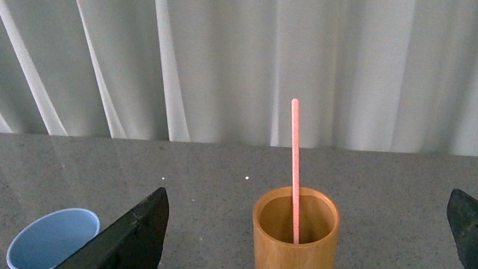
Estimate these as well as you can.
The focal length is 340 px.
Query: Which sideways error, left or right from the camera's view, does the blue cup @ x=55, y=236 have when the gripper is the reference?
Result: left
Query: If a hook dragged the blue cup @ x=55, y=236 horizontally until it lined up with the picture's centre, would it move right or left?
Result: right
